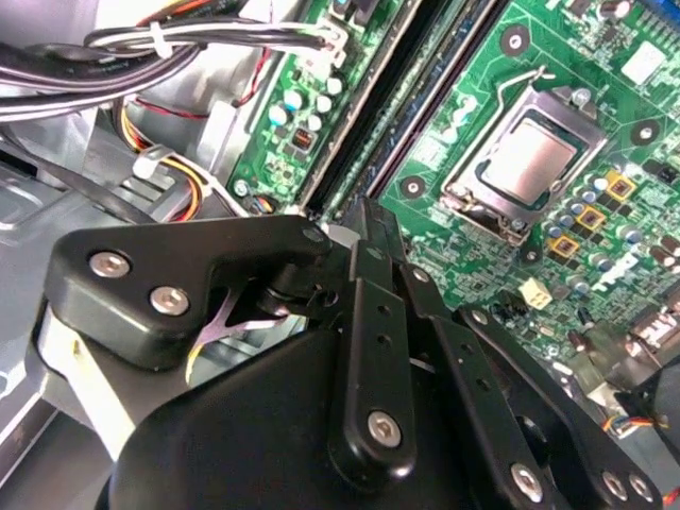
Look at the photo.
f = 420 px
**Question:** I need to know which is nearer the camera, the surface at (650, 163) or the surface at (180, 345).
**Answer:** surface at (180, 345)

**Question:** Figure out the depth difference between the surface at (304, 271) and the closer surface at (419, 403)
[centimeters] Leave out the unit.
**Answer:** 2.9

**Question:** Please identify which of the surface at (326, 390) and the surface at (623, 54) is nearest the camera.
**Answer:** surface at (326, 390)

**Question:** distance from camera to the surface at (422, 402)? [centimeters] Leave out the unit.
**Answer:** 8.5

